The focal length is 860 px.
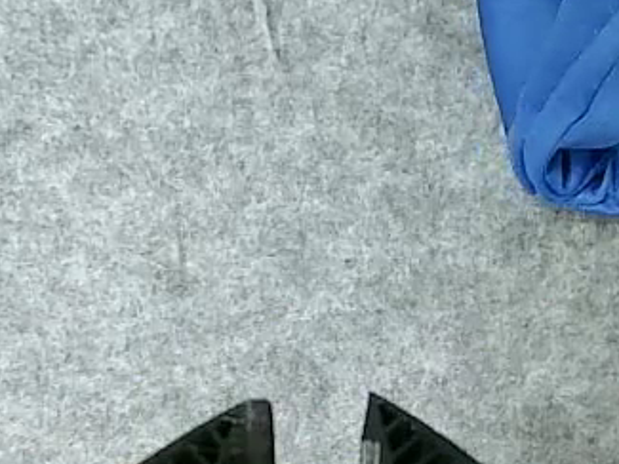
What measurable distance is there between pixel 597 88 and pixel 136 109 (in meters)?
0.118

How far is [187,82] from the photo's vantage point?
236 millimetres

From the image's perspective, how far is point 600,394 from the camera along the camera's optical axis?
25.4cm

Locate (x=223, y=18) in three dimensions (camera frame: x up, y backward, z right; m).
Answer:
(0.056, -0.233, -0.023)

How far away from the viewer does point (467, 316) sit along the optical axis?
0.249m

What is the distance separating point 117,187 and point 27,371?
2.39 inches

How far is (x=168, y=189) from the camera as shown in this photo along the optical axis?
24.0 cm

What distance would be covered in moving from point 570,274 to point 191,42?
0.123 m

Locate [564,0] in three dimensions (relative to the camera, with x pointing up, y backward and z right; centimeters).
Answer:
(5.3, -20.6, 5.9)

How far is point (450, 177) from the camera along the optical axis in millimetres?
242

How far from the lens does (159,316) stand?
0.246 m

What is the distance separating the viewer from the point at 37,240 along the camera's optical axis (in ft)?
0.795

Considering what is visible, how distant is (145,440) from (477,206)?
11.8 centimetres

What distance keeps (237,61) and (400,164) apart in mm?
52

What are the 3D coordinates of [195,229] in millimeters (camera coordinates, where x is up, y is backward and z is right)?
(1, -242, -32)

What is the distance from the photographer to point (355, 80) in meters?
0.236

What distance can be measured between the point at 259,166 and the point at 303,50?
0.108 ft

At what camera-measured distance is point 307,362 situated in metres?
0.250
